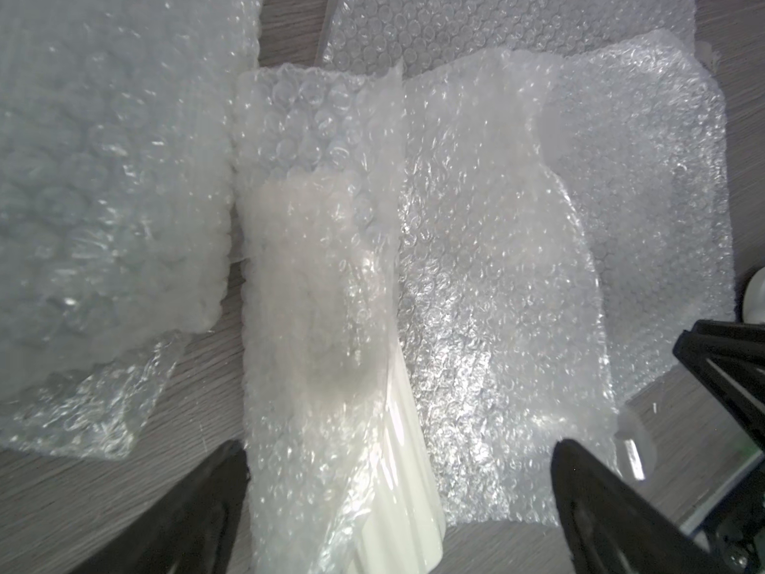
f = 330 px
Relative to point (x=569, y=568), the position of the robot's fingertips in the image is higher.
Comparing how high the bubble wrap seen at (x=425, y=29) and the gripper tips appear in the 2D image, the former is higher.
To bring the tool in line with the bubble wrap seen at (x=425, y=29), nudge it right.
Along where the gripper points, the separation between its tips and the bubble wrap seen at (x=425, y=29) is 19 centimetres.
